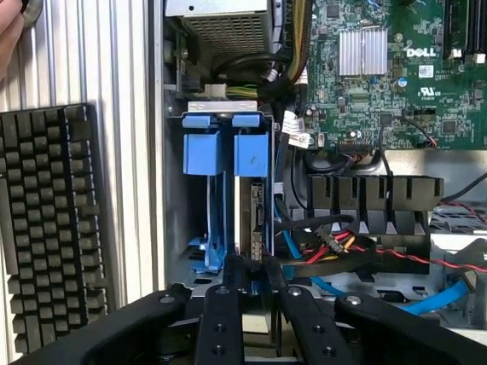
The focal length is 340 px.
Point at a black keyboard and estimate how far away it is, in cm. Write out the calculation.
Location: (49, 190)
Opposite edges: (1, 234), (103, 223)
Span in pixels = √((103 - 1)² + (234 - 223)²) = 103 px
Actual span ≈ 12.3 cm
Distance from the camera = focal length · actual span / span in pixels = 340 · 12.3 / 103 = 40.6 cm
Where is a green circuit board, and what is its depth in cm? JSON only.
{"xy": [449, 95], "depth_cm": 31.9}
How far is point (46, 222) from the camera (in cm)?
37.8
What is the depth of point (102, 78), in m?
0.39
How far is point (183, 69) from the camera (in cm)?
23.8
